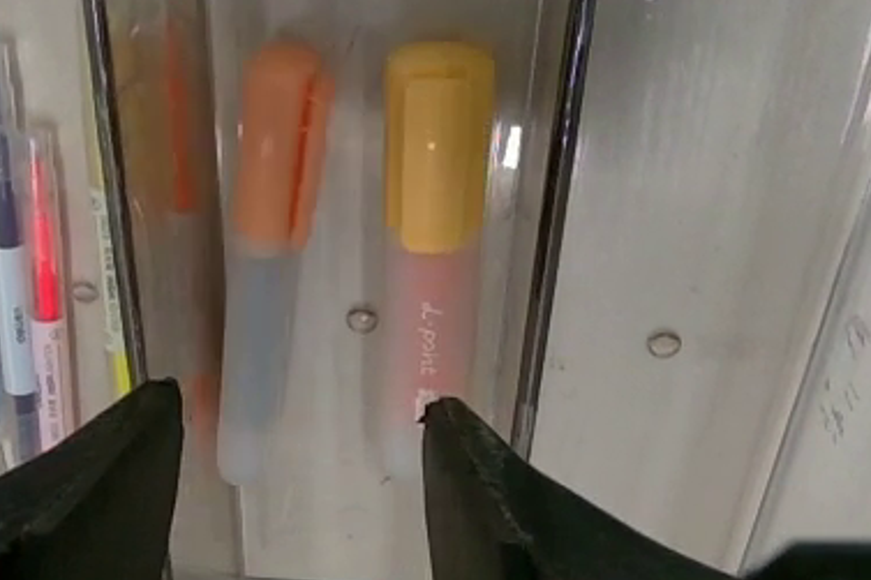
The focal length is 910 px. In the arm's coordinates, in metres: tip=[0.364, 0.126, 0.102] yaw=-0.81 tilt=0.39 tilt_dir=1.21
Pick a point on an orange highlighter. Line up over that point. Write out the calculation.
Orange highlighter: pixel (273, 206)
Spot straight below the gripper: (377, 197)
Error right in the image ≈ -0.023 m
Error up in the image ≈ 0.002 m
Image right, in the arm's axes = (cos(yaw), sin(yaw)) = (cos(-0.81), sin(-0.81)) = (0.689, -0.724)
Image up, in the arm's axes = (-sin(yaw), cos(yaw)) = (0.724, 0.689)
Move = error right * image right + error up * image up = -0.023 * (0.689, -0.724) + 0.002 * (0.724, 0.689) = (-0.014, 0.018) m
Target = tip + move = (0.364, 0.126) + (-0.014, 0.018) = (0.350, 0.144) m
Length of the move = sqrt((-0.014)^2 + 0.018^2) = 0.023 m
Lined up to begin with (within 0.02 m)? 0.023 >= 0.02, so no
